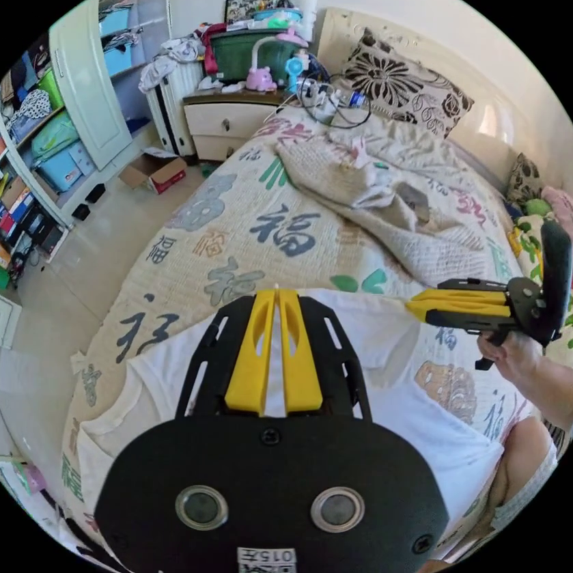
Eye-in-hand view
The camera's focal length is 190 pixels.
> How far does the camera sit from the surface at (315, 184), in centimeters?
39.6 cm
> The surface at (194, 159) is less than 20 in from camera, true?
No
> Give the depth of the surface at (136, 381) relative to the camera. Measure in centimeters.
22.2 cm
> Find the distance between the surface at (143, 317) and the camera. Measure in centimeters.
27.3 cm
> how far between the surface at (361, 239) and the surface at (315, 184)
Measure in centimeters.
16.5 cm
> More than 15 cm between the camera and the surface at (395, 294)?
Yes
